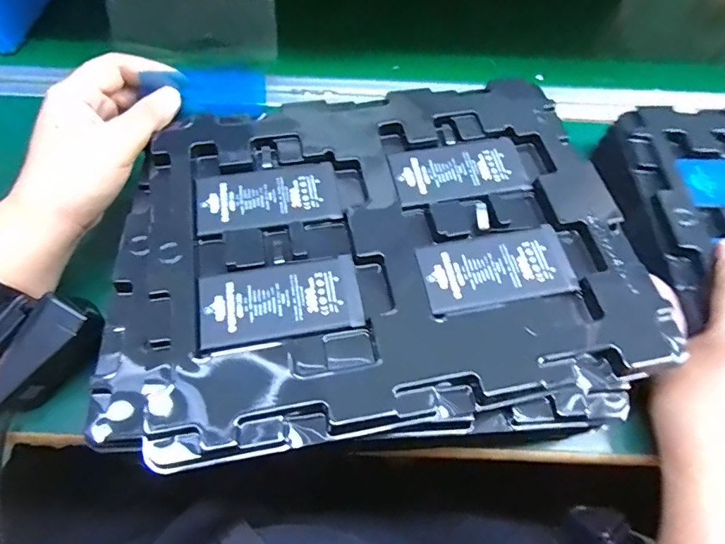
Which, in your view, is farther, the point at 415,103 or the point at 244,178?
the point at 415,103

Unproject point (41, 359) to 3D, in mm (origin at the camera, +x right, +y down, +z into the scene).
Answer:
(-184, 50, 262)

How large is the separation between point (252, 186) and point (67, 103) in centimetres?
11.6

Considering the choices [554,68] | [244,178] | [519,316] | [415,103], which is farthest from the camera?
[554,68]

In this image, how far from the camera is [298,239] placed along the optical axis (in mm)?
270

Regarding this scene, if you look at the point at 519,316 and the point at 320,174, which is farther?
the point at 320,174

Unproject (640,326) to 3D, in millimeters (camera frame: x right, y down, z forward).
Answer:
(146, 29, 241)

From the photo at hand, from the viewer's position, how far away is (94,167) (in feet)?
0.910

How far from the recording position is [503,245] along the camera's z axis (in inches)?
10.68

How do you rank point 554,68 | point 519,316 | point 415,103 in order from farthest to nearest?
point 554,68
point 415,103
point 519,316

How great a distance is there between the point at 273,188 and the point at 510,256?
0.490ft

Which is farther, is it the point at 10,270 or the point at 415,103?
the point at 415,103

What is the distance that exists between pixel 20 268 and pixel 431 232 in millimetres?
244

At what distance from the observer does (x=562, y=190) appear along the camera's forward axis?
11.40 inches

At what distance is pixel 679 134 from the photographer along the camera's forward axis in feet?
1.162

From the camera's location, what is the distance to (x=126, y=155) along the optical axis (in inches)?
11.11

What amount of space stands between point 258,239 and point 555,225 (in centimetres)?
17.9

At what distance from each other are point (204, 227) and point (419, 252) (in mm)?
128

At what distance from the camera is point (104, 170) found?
0.910ft

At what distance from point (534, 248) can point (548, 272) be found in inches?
0.67

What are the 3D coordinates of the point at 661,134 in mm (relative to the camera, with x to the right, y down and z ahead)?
(230, -106, 352)

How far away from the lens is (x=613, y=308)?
0.246 metres

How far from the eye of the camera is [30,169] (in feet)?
0.902
